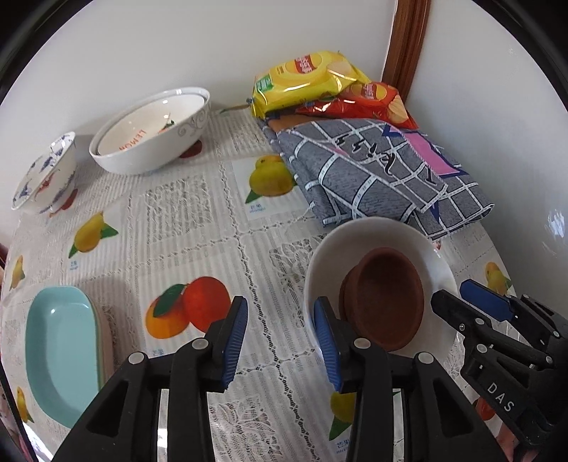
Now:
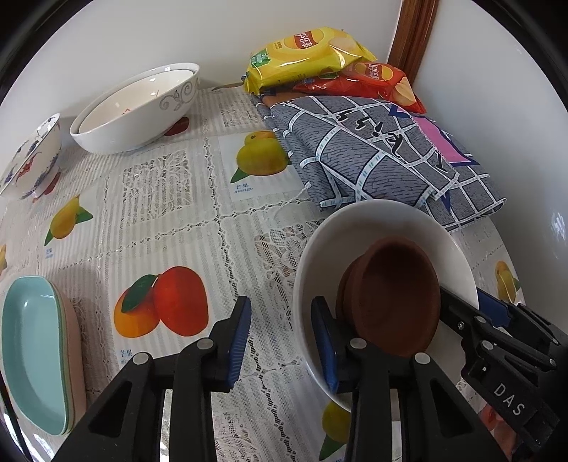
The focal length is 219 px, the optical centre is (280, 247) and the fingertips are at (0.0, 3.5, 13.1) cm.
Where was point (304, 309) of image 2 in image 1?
[311, 311]
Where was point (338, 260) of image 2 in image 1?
[340, 268]
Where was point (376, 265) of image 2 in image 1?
[369, 272]
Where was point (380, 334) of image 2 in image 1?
[375, 330]
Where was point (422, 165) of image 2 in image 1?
[413, 181]
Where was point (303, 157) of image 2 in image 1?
[307, 181]
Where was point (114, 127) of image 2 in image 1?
[136, 151]
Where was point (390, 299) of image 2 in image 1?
[382, 298]
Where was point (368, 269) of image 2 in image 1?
[362, 276]
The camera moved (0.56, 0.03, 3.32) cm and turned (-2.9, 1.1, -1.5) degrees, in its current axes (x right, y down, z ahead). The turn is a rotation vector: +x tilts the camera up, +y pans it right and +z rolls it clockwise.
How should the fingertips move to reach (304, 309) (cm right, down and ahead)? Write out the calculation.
Match in image 1: (311, 311)
Lens distortion: small
Corrected for the turn = (311, 311) rotated by (2.9, -1.1, 1.5) degrees = (305, 300)
Shift in y = 300 - 309 = -9 px, too small to triangulate
Depth by eye: about 9.9 cm
Right of the camera = (x - centre x) * depth / focal length = (304 - 280) * 9.9 / 219 = 1.1 cm
Down from the camera = (y - centre y) * depth / focal length = (309 - 247) * 9.9 / 219 = 2.8 cm
From the fingertips = (right, down, depth) - fingertips = (1.1, 2.8, 9.9) - (0.0, 3.5, 13.1) = (1.1, -0.7, -3.2) cm
Between the fingers? maybe
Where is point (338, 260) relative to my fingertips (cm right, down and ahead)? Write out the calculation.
Match in image 1: (340, 268)
Lens distortion: small
Corrected for the turn = (340, 268) rotated by (2.9, -1.1, 1.5) degrees = (335, 258)
Shift in x = 335 - 338 = -3 px, too small to triangulate
Depth by eye: about 12.1 cm
Right of the camera = (x - centre x) * depth / focal length = (338 - 280) * 12.1 / 219 = 3.2 cm
Down from the camera = (y - centre y) * depth / focal length = (260 - 247) * 12.1 / 219 = 0.7 cm
From the fingertips = (right, down, depth) - fingertips = (3.2, 0.7, 12.1) - (0.0, 3.5, 13.1) = (3.2, -2.8, -1.0) cm
Between the fingers? no
